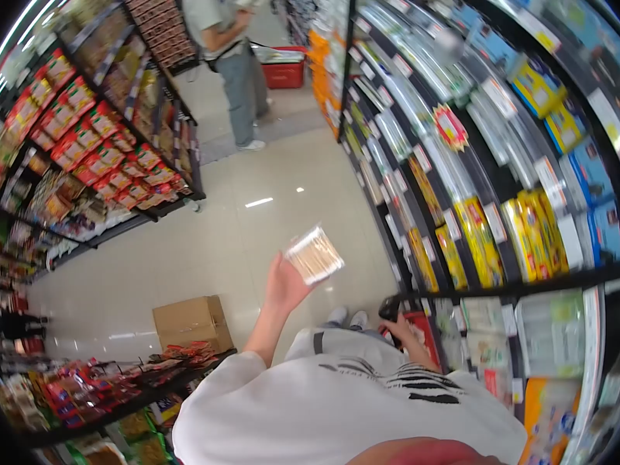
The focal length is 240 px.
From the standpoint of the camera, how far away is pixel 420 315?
3.842 ft

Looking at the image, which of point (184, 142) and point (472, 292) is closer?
point (472, 292)

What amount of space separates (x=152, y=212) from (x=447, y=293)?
1.909 metres

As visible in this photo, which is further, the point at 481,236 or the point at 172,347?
the point at 172,347

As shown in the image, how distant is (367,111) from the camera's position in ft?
3.432

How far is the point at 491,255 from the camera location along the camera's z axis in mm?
568

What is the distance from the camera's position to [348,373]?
0.284 metres

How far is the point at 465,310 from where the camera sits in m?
0.706

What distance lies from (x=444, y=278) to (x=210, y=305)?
4.222ft

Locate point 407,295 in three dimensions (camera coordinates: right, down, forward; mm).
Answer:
(578, 381, 1301)

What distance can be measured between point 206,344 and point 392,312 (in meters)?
0.951

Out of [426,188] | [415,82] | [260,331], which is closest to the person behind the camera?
[260,331]

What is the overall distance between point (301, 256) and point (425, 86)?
624 mm

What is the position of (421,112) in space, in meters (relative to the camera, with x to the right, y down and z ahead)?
(0.390, -0.422, 0.693)

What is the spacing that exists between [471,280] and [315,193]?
1312mm

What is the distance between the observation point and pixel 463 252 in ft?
2.174

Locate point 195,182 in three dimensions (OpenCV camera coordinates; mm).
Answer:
(-882, -379, 1646)

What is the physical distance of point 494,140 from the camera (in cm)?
47.1

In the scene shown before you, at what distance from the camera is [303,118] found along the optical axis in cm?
182.5

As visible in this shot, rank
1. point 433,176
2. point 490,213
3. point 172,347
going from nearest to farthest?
point 490,213
point 433,176
point 172,347

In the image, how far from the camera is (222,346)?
122.3cm

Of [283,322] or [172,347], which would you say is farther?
[172,347]

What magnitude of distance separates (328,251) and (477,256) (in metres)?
0.550
